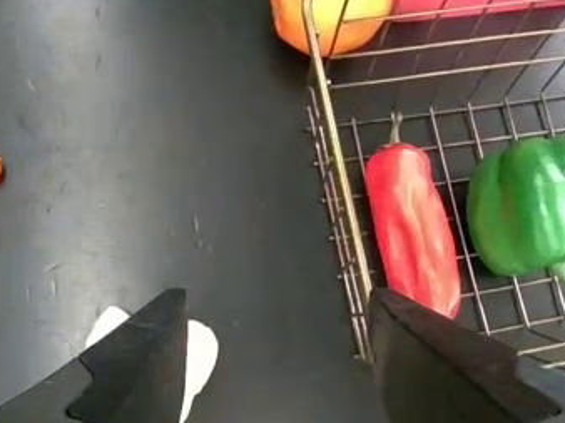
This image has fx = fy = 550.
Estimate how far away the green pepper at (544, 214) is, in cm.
31.0
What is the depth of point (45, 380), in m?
0.069
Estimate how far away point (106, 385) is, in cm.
6.7
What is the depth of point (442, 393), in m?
0.077
